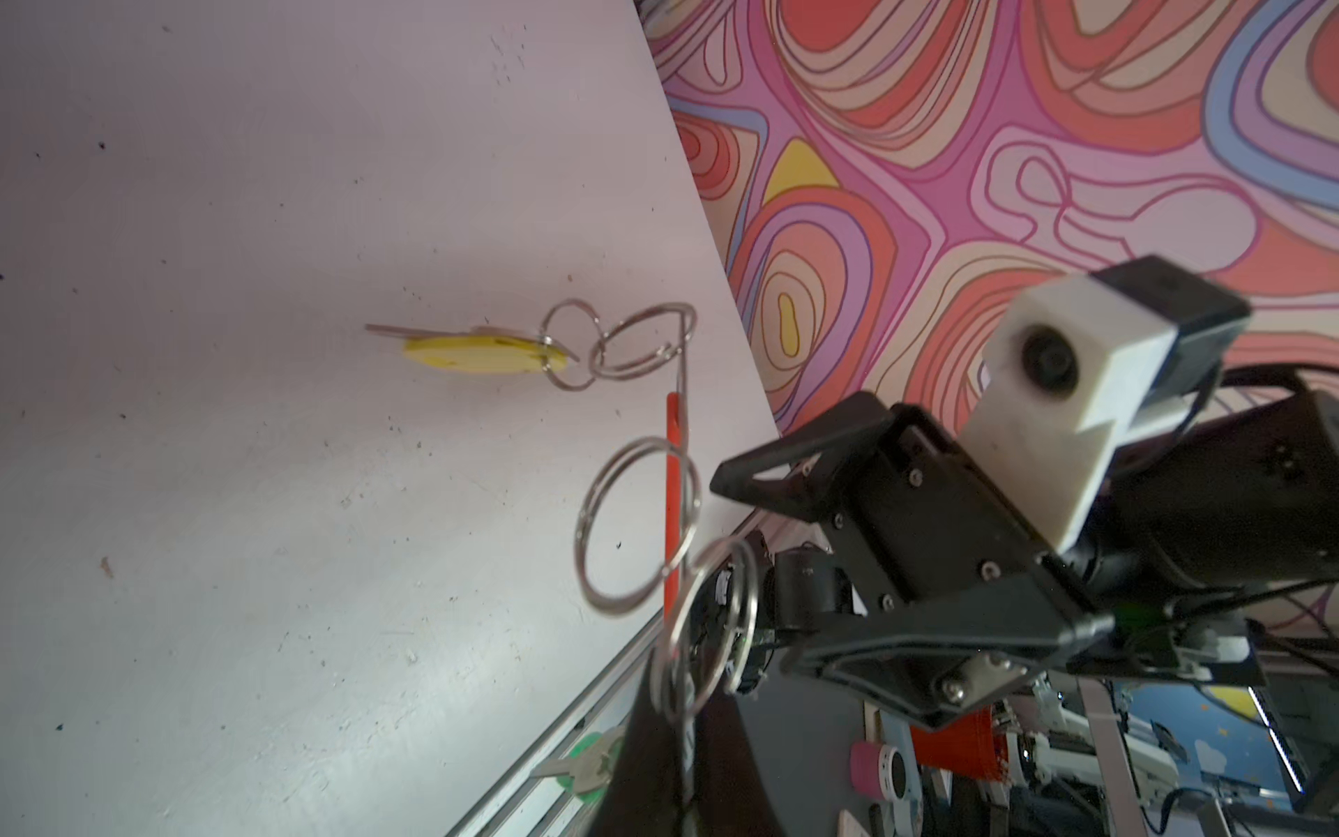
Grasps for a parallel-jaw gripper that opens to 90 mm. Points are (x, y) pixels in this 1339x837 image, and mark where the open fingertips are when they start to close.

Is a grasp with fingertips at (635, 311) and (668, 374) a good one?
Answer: Yes

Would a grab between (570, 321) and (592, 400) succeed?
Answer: No

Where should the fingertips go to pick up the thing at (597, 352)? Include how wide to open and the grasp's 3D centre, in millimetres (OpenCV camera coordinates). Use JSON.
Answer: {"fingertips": [[633, 307], [660, 376]], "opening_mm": 78, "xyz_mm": [-30, -73, 532]}

